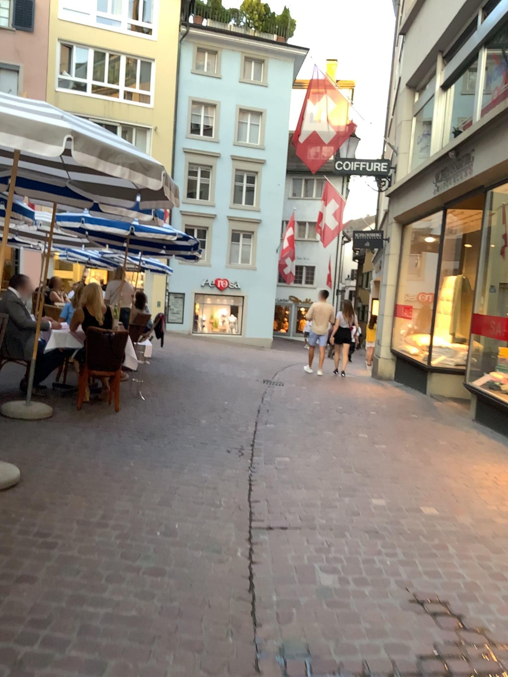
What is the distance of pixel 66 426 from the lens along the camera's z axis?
4977 millimetres

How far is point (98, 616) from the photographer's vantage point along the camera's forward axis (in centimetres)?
231

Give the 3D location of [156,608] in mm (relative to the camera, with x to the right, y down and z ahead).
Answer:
(-414, 1186, 2420)

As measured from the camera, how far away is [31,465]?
392 centimetres

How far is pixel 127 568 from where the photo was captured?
8.91 ft

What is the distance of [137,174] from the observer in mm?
2943

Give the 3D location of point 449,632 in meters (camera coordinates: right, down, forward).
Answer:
(0.83, 1.27, 2.39)

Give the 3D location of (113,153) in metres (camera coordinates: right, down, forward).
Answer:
(-0.70, -0.89, 2.83)

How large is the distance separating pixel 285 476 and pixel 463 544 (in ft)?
4.77

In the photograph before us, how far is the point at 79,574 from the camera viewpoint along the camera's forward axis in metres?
2.62

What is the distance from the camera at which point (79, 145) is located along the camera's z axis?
275 cm

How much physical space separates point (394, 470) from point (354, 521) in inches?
43.4

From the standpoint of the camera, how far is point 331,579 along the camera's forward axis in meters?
2.81

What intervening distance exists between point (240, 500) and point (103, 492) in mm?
906

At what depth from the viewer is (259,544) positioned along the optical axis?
316 centimetres

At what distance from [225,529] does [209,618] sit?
939 millimetres
